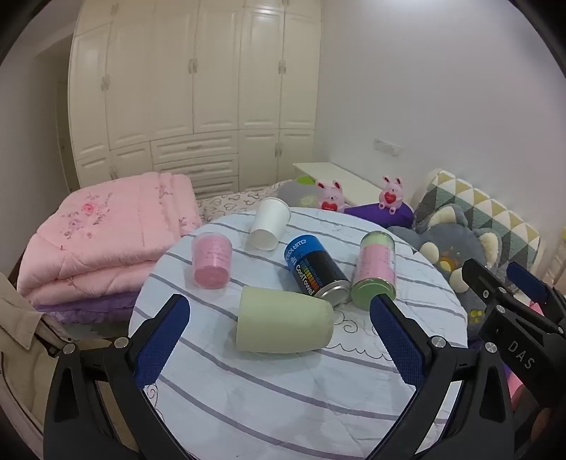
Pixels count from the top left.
Between the grey plush at [456, 243] and the pink cup at [211, 248], which would min() with key set to pixel x return, the grey plush at [456, 243] or the pink cup at [211, 248]? the pink cup
If something is placed just right of the pink cup at [211, 248] in the picture, is it on the side of the pink cup at [211, 248] that faces the grey plush at [456, 243]? yes
With two side-by-side cameras at this spot, which would have the smaller pixel offset between views: the grey plush at [456, 243] or the pink cup at [211, 248]? the grey plush
